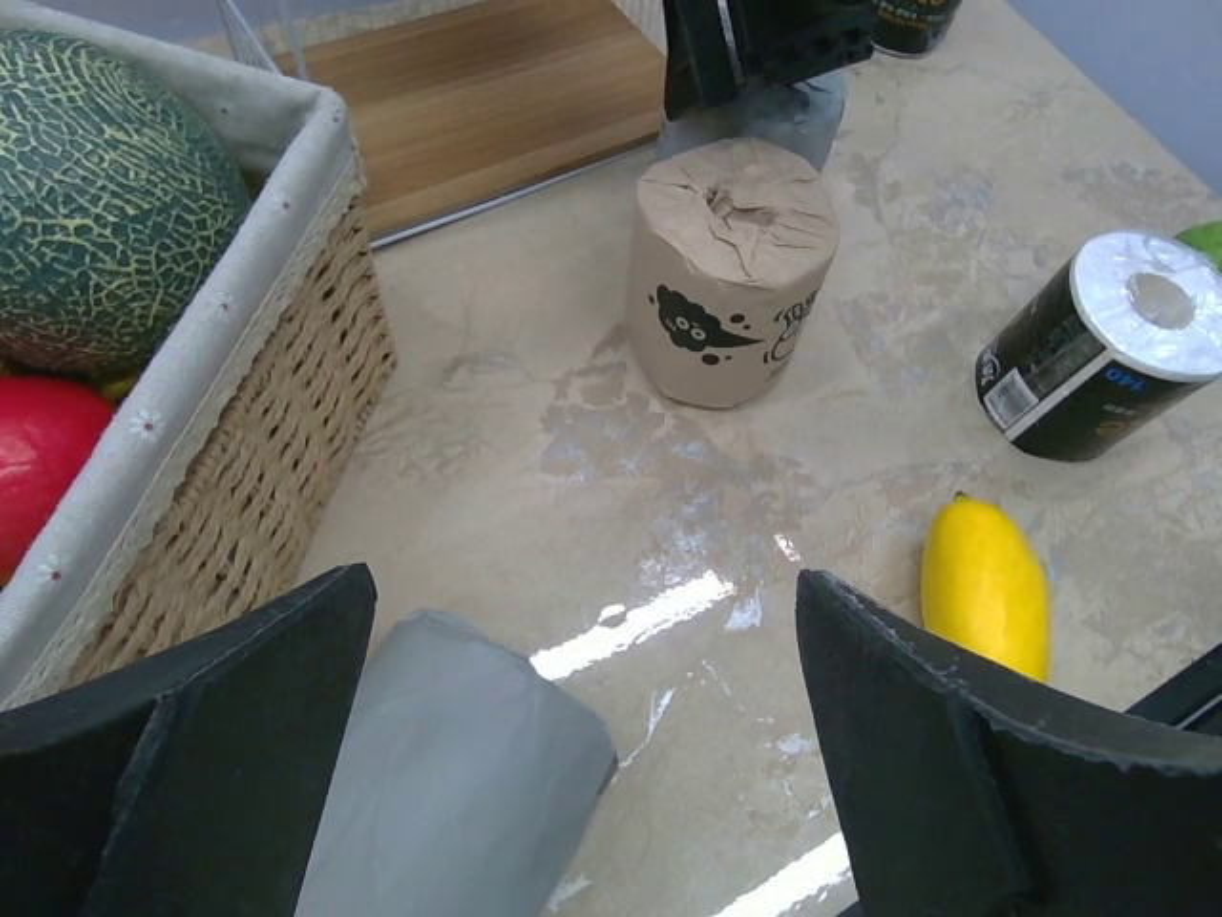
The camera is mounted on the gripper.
Input: Moving straight from the camera at a steady speed, which of the tan printed roll or the green fruit at pixel (x=125, y=199) would be reached sooner?
Output: the green fruit
Input: If a person has spotted the tan printed roll, is looking leftward in the picture the right advice for finding the green fruit at pixel (x=125, y=199)?
Output: yes
Input: If something moved straight from the lens to each object at the same pace, which trip, to the tan printed roll or the green fruit at pixel (x=125, y=199), would be slower?
Output: the tan printed roll
Input: If the image is turned a quarter turn counterclockwise, does the tan printed roll end up higher or lower than the green fruit at pixel (x=125, y=199)?
Output: higher
